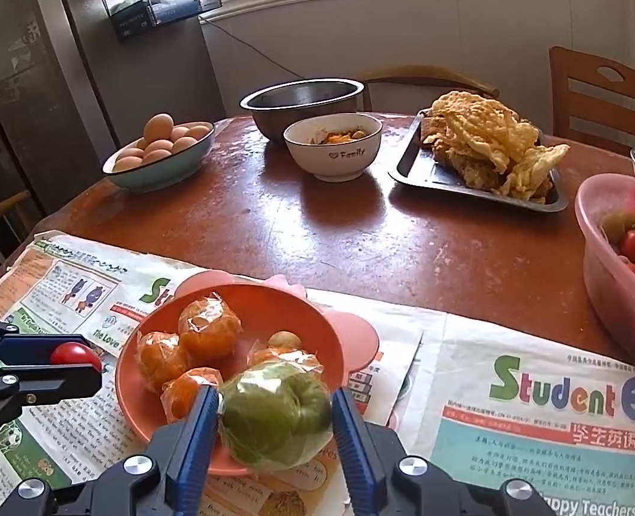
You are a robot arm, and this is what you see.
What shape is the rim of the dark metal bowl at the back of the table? The rim of the metal bowl is round.
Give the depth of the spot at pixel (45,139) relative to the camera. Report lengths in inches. 32.1
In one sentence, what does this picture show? A robot's gripper reaches toward a green, plastic-wrapped item at a reddish bowl on a table with food and newspapers.
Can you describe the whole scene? A glossy reddish-brown wooden table is partly covered with newspapers and holds bowls of food, including eggs, and a metal tray of golden, crinkly food. In front, dark gripper jaws are around a green wrapped item at a reddish bowl that also holds orange wrapped items. Wooden chairs and a pale wall are in the background.
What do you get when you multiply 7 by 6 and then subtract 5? Thirty-seven
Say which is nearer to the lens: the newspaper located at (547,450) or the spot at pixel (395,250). newspaper located at (547,450)
